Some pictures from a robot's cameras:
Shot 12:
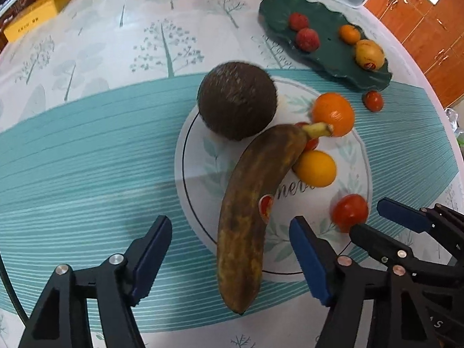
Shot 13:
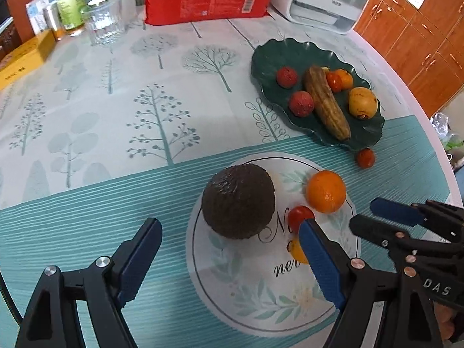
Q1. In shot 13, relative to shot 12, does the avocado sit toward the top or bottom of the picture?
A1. bottom

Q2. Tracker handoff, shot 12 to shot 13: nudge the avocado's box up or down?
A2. down

